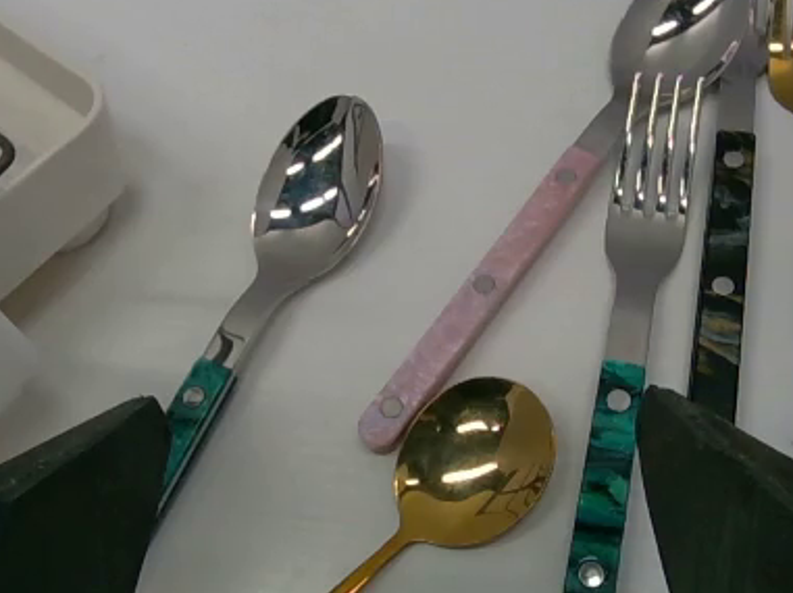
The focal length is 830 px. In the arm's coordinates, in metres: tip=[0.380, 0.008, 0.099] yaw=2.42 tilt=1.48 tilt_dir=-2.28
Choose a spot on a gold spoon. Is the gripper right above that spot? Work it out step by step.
Gold spoon: at (465, 465)
Going straight down, the gripper lands at: (439, 539)
Error right in the image ~ 0.009 m
Error up in the image ~ 0.014 m
Image right, in the arm's axes = (cos(yaw), sin(yaw)) = (cos(2.42), sin(2.42)) = (-0.751, 0.661)
Image up, in the arm's axes = (-sin(yaw), cos(yaw)) = (-0.661, -0.751)
Move = error right * image right + error up * image up = 0.009 * (-0.751, 0.661) + 0.014 * (-0.661, -0.751) = (-0.016, -0.005) m
New position = tip + move = (0.380, 0.008) + (-0.016, -0.005) = (0.364, 0.003) m
Length of the move = sqrt((-0.016)**2 + (-0.005)**2) = 0.017 m
Lined up (within 0.02 m)? 0.017 < 0.02, so yes
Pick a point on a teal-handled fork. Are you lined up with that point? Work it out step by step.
Teal-handled fork: at (633, 281)
Going straight down, the gripper lands at: (439, 539)
Error right in the image ~ 0.059 m
Error up in the image ~ 0.076 m
Image right, in the arm's axes = (cos(yaw), sin(yaw)) = (cos(2.42), sin(2.42)) = (-0.751, 0.661)
Image up, in the arm's axes = (-sin(yaw), cos(yaw)) = (-0.661, -0.751)
Move = error right * image right + error up * image up = 0.059 * (-0.751, 0.661) + 0.076 * (-0.661, -0.751) = (-0.095, -0.018) m
New position = tip + move = (0.380, 0.008) + (-0.095, -0.018) = (0.285, -0.010) m
Length of the move = sqrt((-0.095)**2 + (-0.018)**2) = 0.097 m
Lined up (within 0.02 m)? 0.097 >= 0.02, so no
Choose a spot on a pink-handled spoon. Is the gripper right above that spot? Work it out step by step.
Pink-handled spoon: at (594, 177)
Going straight down, the gripper lands at: (439, 539)
Error right in the image ~ 0.051 m
Error up in the image ~ 0.117 m
Image right, in the arm's axes = (cos(yaw), sin(yaw)) = (cos(2.42), sin(2.42)) = (-0.751, 0.661)
Image up, in the arm's axes = (-sin(yaw), cos(yaw)) = (-0.661, -0.751)
Move = error right * image right + error up * image up = 0.051 * (-0.751, 0.661) + 0.117 * (-0.661, -0.751) = (-0.116, -0.054) m
New position = tip + move = (0.380, 0.008) + (-0.116, -0.054) = (0.264, -0.046) m
Length of the move = sqrt((-0.116)**2 + (-0.054)**2) = 0.128 m
Lined up (within 0.02 m)? 0.128 >= 0.02, so no
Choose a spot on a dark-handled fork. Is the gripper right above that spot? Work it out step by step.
Dark-handled fork: at (731, 219)
Going straight down, the gripper lands at: (439, 539)
Error right in the image ~ 0.089 m
Error up in the image ~ 0.092 m
Image right, in the arm's axes = (cos(yaw), sin(yaw)) = (cos(2.42), sin(2.42)) = (-0.751, 0.661)
Image up, in the arm's axes = (-sin(yaw), cos(yaw)) = (-0.661, -0.751)
Move = error right * image right + error up * image up = 0.089 * (-0.751, 0.661) + 0.092 * (-0.661, -0.751) = (-0.128, -0.010) m
New position = tip + move = (0.380, 0.008) + (-0.128, -0.010) = (0.252, -0.002) m
Length of the move = sqrt((-0.128)**2 + (-0.010)**2) = 0.128 m
Lined up (within 0.02 m)? 0.128 >= 0.02, so no
